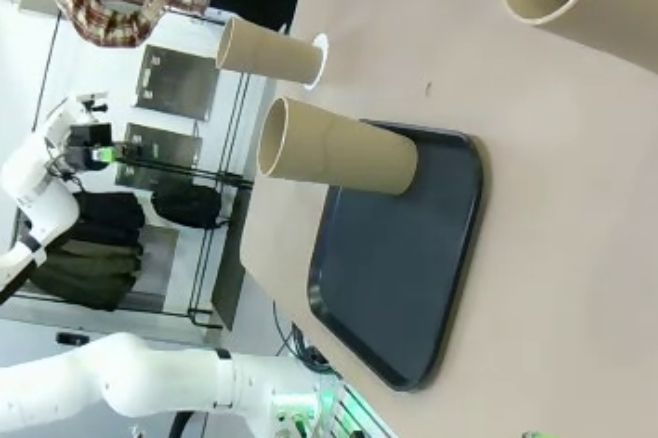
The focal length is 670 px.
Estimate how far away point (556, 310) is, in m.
0.493
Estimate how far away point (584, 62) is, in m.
0.494
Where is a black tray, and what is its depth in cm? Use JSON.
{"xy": [391, 253], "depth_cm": 74.5}
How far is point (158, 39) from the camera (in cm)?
417.8
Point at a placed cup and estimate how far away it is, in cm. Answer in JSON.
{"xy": [316, 145], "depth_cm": 66.0}
